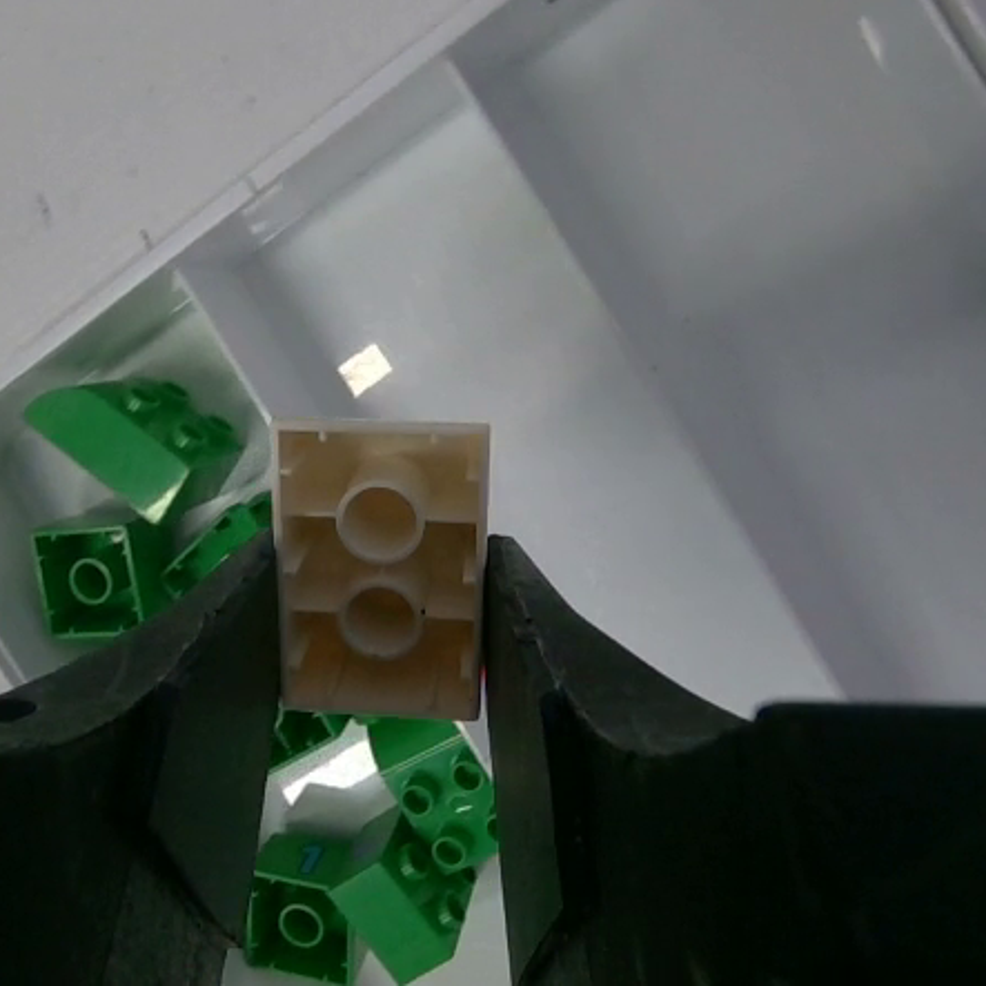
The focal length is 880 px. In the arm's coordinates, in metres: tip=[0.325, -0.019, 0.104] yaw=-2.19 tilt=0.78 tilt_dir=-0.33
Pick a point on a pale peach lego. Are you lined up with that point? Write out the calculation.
Pale peach lego: pixel (377, 561)
Going straight down, the gripper lands at: (385, 555)
Gap right in the image ≈ 0.004 m
Gap up in the image ≈ 0.003 m
Image right, in the arm's axes = (cos(yaw), sin(yaw)) = (cos(-2.19), sin(-2.19)) = (-0.580, -0.814)
Image up, in the arm's axes = (-sin(yaw), cos(yaw)) = (0.814, -0.580)
Move = gap right × image right + gap up × image up = 0.004 × (-0.580, -0.814) + 0.003 × (0.814, -0.580) = (0.000, -0.005) m
New position = tip + move = (0.325, -0.019) + (0.000, -0.005) = (0.325, -0.024) m
Length of the move = √(0.000² + (-0.005)²) = 0.005 m
Lined up (within 0.02 m)? 0.005 < 0.02, so yes
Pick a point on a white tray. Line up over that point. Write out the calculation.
White tray: pixel (332, 254)
Going straight down, the gripper lands at: (385, 555)
Gap right in the image ≈ -0.043 m
Gap up in the image ≈ 0.058 m
Image right, in the arm's axes = (cos(yaw), sin(yaw)) = (cos(-2.19), sin(-2.19)) = (-0.580, -0.814)
Image up, in the arm's axes = (-sin(yaw), cos(yaw)) = (0.814, -0.580)
Move = gap right × image right + gap up × image up = -0.043 × (-0.580, -0.814) + 0.058 × (0.814, -0.580) = (0.072, 0.001) m
New position = tip + move = (0.325, -0.019) + (0.072, 0.001) = (0.397, -0.018) m
Length of the move = √(0.072² + 0.001²) = 0.072 m
Lined up before the move (within 0.02 m)? 0.072 ≥ 0.02, so no
